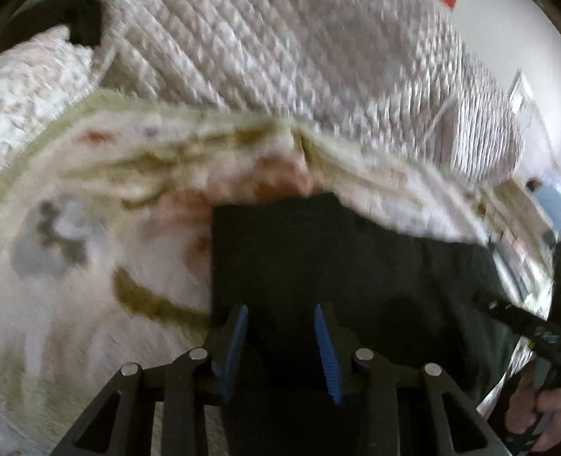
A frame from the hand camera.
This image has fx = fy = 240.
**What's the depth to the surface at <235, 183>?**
232 millimeters

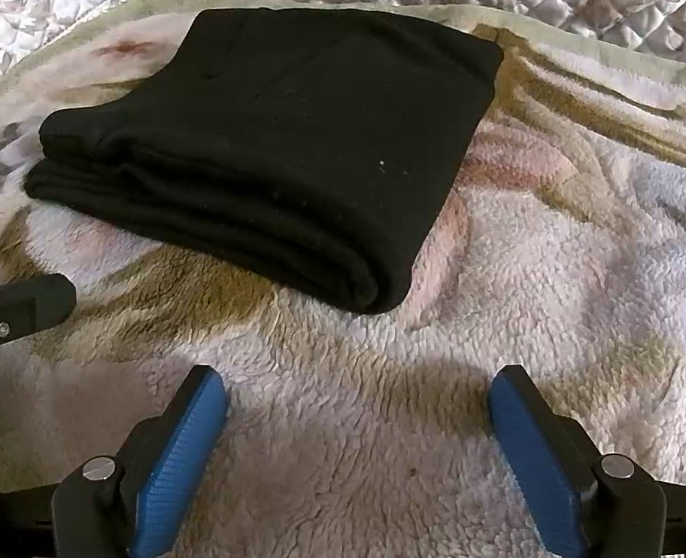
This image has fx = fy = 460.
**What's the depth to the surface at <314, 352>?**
128 millimeters

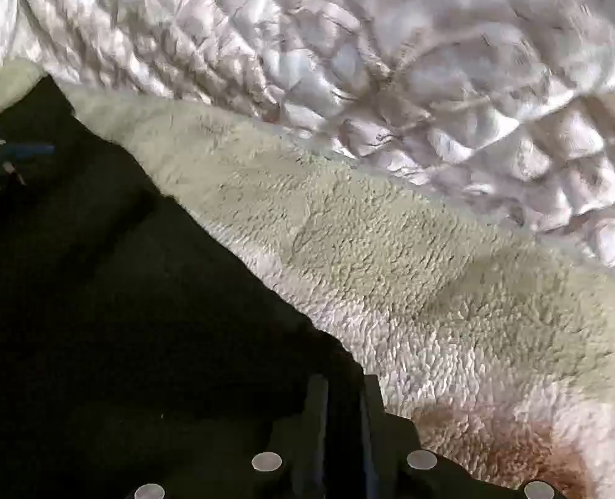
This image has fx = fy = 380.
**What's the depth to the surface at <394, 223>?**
130 millimeters

